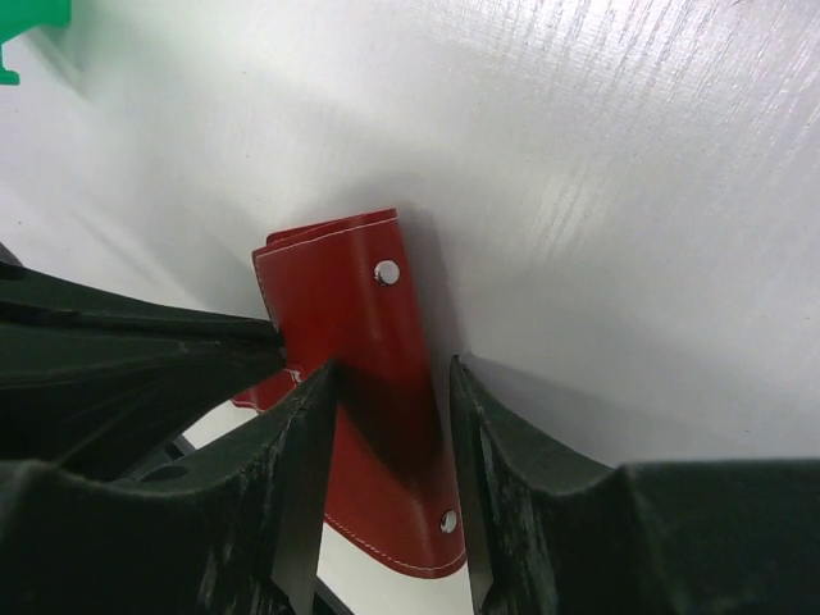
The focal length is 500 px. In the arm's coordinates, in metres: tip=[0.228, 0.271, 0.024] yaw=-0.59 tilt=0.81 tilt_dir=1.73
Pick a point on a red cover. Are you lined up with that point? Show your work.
Red cover: pixel (391, 492)
Spot straight below the gripper: (393, 376)
Gap right in the picture ≈ 0.001 m
Gap up in the picture ≈ -0.038 m
Picture right, in the arm's axes = (cos(yaw), sin(yaw)) = (cos(-0.59), sin(-0.59)) = (0.831, -0.556)
Picture up, in the arm's axes = (-sin(yaw), cos(yaw)) = (0.556, 0.831)
Move = gap right × picture right + gap up × picture up = 0.001 × (0.831, -0.556) + (-0.038) × (0.556, 0.831) = (-0.020, -0.032) m
Goal = tip + move = (0.228, 0.271) + (-0.020, -0.032) = (0.208, 0.239) m
Distance to move = √((-0.020)² + (-0.032)²) = 0.038 m
Lined up (within 0.02 m)? 0.038 ≥ 0.02, so no
